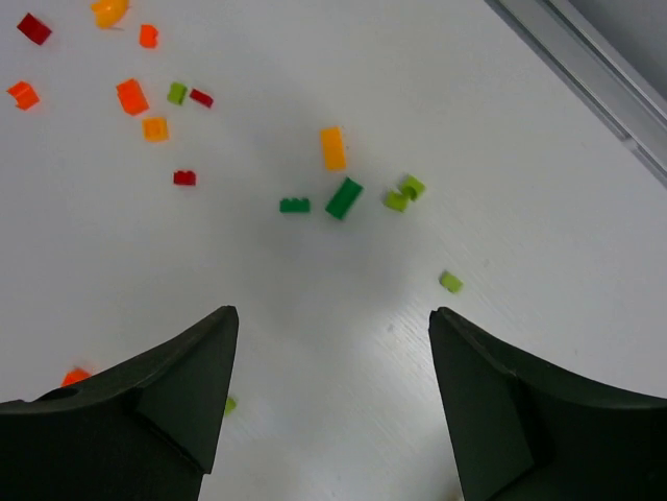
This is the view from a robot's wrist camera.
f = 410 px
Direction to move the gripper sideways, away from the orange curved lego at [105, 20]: right.
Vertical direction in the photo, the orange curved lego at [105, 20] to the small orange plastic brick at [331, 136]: down.
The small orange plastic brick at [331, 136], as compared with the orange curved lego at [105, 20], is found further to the right in the image.
